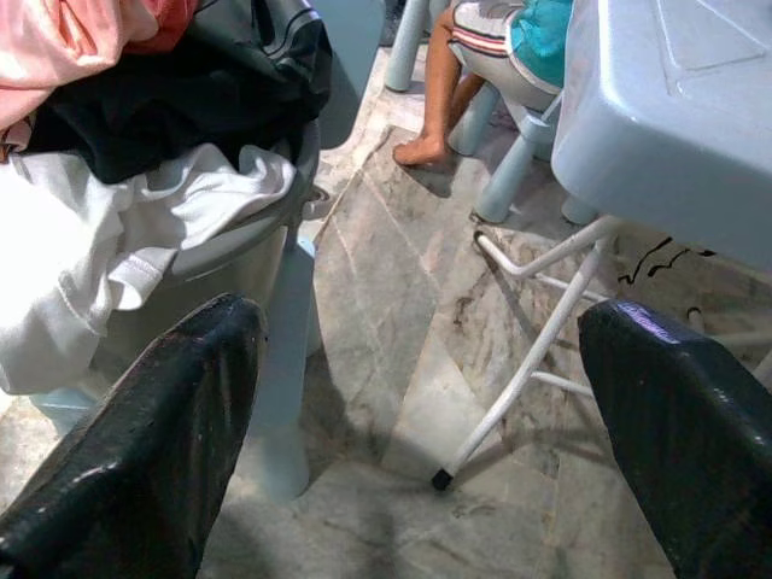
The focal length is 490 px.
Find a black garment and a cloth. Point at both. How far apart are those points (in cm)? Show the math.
Black garment: pixel (133, 117), depth ≈ 24.9 cm
Cloth: pixel (87, 246), depth ≈ 23.8 cm
Difference across the image ≈ 7.0 cm
Depth difference = 24.9 − 23.8 = 1.1 cm
Distance = √(difference across the image² + depth difference²) = √(7.0² + 1.1²) = 7.1 cm
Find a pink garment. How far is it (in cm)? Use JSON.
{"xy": [57, 42], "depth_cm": 20.4}
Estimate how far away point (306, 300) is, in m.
0.626
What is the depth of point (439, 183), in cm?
115.1
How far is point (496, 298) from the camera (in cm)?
100.3
